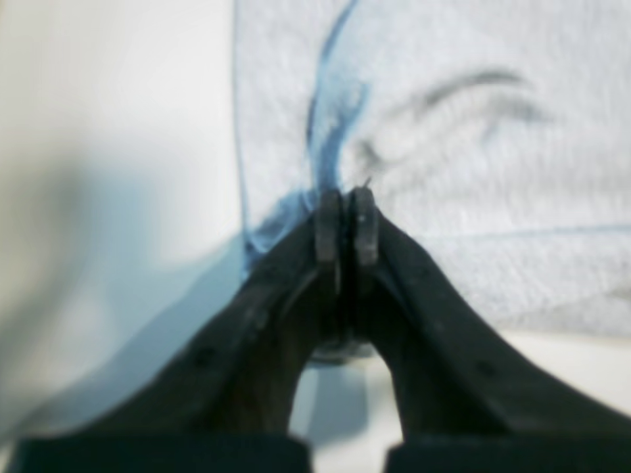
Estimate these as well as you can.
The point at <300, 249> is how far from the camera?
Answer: about 93 mm
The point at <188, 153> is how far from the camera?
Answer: about 133 mm
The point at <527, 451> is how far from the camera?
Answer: about 37 mm
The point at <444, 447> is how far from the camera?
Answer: about 38 mm
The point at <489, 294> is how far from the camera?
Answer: about 119 mm
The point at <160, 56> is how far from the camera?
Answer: about 132 mm
